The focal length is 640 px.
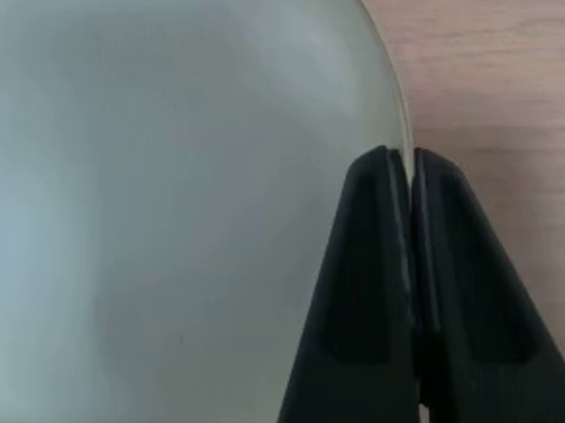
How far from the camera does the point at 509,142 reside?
0.14 meters

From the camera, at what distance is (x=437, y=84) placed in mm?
148

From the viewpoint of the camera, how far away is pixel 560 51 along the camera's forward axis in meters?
0.14

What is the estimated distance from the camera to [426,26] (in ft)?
0.49

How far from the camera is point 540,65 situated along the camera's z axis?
0.465ft

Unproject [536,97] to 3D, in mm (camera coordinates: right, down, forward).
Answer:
(59, -26, 142)

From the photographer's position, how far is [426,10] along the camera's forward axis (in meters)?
0.15

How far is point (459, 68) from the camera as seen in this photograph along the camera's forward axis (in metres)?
0.15

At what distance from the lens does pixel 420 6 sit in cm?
15.1
